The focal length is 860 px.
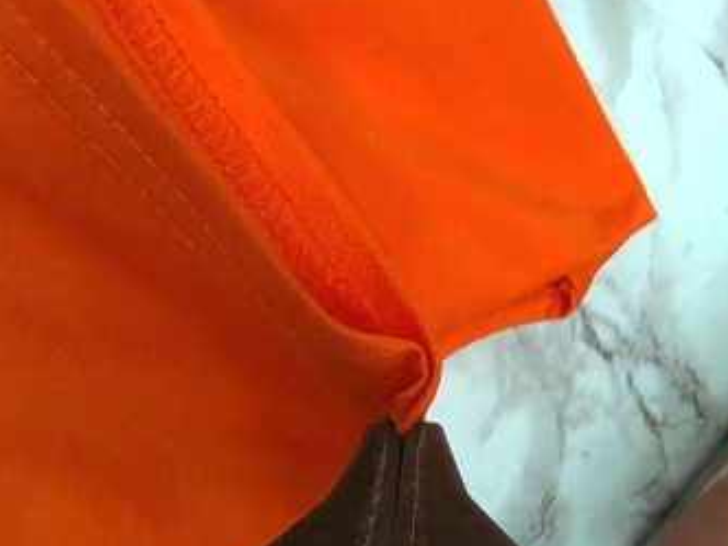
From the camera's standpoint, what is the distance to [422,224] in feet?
0.767

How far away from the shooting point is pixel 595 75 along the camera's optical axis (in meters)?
0.273

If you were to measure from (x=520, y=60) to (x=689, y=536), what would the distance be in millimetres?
180

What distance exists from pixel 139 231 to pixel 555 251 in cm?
11.8

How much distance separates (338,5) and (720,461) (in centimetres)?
22.1

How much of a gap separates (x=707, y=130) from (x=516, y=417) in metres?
0.120

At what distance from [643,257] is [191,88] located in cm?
17.4

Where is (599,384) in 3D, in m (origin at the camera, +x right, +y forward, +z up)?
(0.085, 0.304, -0.041)

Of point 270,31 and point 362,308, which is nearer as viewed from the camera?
point 362,308

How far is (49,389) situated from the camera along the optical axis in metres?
0.199

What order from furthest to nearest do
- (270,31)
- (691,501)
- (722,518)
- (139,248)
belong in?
(691,501) > (722,518) > (270,31) > (139,248)

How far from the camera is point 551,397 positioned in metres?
0.299

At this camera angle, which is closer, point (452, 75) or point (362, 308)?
point (362, 308)

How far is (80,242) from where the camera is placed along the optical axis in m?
0.196

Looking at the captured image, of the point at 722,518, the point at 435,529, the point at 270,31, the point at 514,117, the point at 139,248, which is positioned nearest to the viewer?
the point at 435,529

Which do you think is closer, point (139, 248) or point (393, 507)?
point (393, 507)

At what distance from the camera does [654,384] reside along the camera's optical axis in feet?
1.025

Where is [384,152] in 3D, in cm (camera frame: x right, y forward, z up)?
(0.6, 23.1, 3.2)

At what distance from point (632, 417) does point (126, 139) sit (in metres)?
0.211

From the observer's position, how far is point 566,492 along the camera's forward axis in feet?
1.023

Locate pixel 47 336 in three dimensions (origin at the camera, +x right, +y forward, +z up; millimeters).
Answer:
(-71, 199, -15)

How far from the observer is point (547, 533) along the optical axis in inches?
12.36

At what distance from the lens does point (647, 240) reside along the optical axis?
0.295 meters
